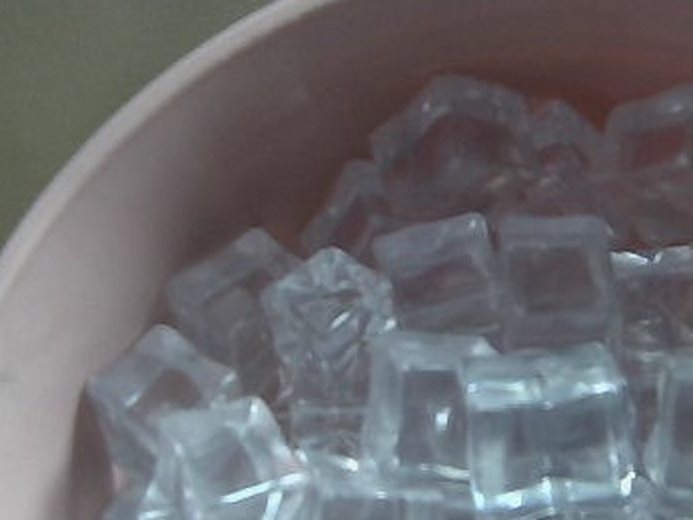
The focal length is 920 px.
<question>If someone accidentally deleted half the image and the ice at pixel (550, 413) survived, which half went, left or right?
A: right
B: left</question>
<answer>B</answer>
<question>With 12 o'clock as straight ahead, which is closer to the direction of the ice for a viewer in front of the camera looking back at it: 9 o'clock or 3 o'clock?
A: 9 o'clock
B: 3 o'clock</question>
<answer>A</answer>
